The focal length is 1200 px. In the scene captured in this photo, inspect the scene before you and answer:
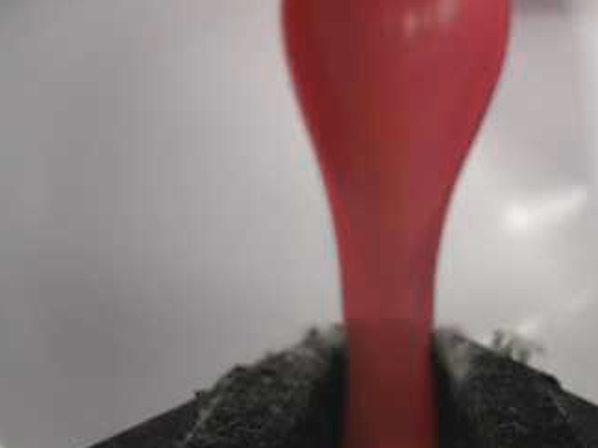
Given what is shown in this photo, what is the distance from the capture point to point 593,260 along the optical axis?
0.220 metres

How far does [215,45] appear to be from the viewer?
0.751 ft

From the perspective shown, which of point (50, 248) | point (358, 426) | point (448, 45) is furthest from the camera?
point (50, 248)

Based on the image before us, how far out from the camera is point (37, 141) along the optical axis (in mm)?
215

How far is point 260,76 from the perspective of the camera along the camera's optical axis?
23.2 centimetres

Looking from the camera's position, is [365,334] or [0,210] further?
[0,210]

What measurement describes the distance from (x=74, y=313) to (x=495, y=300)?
0.078 metres

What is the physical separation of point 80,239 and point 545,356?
8.7 cm

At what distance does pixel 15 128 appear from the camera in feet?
0.695

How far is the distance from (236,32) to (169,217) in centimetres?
3.7

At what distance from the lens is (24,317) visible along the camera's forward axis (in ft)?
0.691

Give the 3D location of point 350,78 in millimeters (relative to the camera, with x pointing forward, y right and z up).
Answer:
(183, 8, 22)

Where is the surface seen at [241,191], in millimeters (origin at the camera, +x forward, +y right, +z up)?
(235, -11, 6)

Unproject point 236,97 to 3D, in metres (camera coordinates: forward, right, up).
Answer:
(0.233, -0.012, 0.024)

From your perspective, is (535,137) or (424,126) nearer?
(424,126)

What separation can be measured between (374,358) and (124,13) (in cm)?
8.9

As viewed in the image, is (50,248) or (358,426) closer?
(358,426)

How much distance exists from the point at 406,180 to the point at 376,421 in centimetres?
3.8

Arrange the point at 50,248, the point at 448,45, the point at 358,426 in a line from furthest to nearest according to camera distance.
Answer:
the point at 50,248 → the point at 448,45 → the point at 358,426

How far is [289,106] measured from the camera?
0.234 m

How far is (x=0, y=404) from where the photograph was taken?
0.203 metres

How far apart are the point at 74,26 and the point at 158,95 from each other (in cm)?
2.1

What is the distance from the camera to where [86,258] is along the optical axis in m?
0.221
